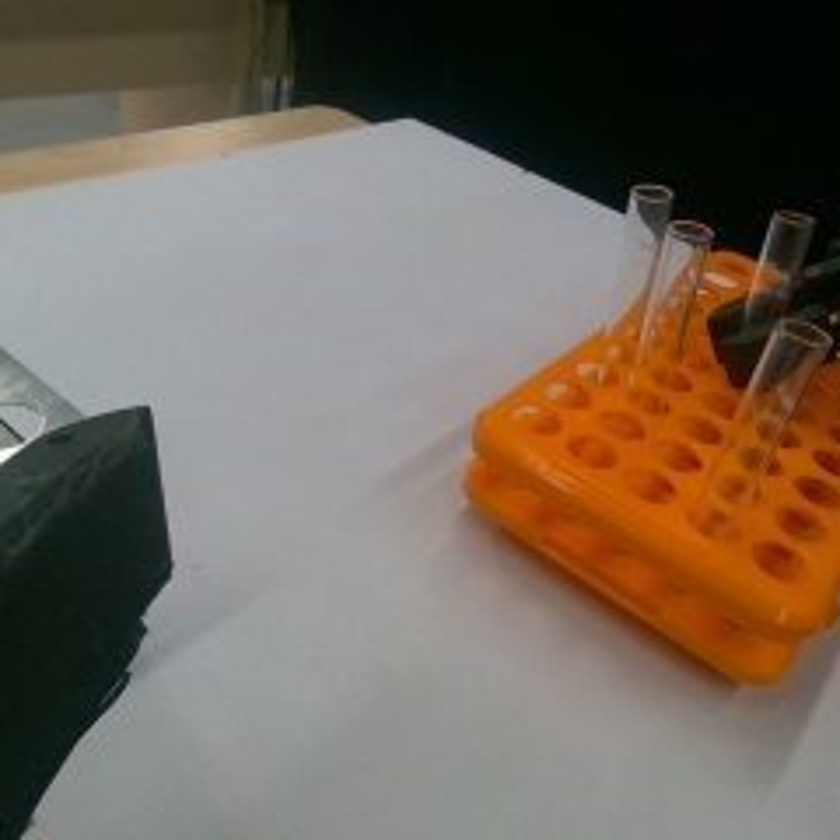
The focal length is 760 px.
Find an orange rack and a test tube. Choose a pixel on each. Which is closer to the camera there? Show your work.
Orange rack: pixel (596, 449), depth ≈ 26.5 cm
Test tube: pixel (796, 351), depth ≈ 20.7 cm
Compare the depths: 20.7 < 26.5
Answer: test tube
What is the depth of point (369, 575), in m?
0.261
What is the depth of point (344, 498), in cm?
28.8
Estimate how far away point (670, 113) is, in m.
1.137
